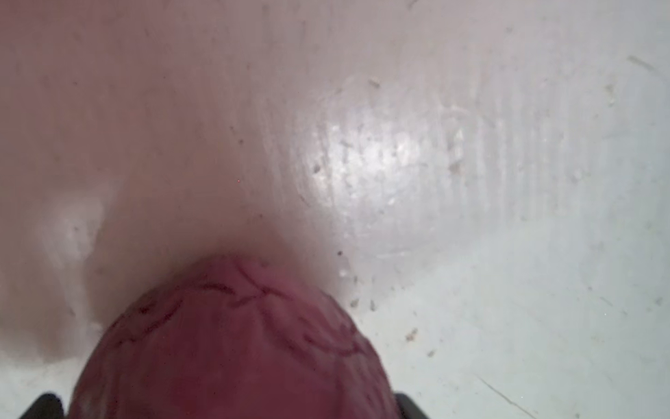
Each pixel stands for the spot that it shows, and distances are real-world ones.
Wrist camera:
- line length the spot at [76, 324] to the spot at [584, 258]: 12.1 centimetres.
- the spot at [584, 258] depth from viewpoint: 13.1 centimetres.
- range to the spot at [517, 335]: 13.9 centimetres.
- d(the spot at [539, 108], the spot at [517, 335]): 6.1 centimetres.
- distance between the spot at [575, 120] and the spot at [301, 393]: 7.6 centimetres.
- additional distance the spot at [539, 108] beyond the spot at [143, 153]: 2.3 centimetres.
